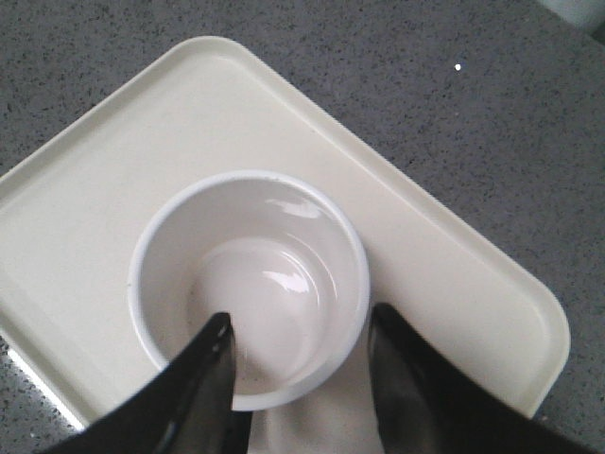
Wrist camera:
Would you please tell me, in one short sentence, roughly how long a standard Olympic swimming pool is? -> A standard Olympic swimming pool is 50 metres long.
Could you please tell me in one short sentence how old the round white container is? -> I'm sorry, but the photo can't show how old the round white container is.
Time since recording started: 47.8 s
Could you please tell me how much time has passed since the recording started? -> 47.8 seconds
how far is it the point near (x=444, y=266) to the mug near (x=250, y=285)
[m] -> around 0.119 meters
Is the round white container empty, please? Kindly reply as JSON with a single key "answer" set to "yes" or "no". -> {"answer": "yes"}
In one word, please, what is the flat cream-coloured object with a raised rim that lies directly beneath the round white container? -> Tray
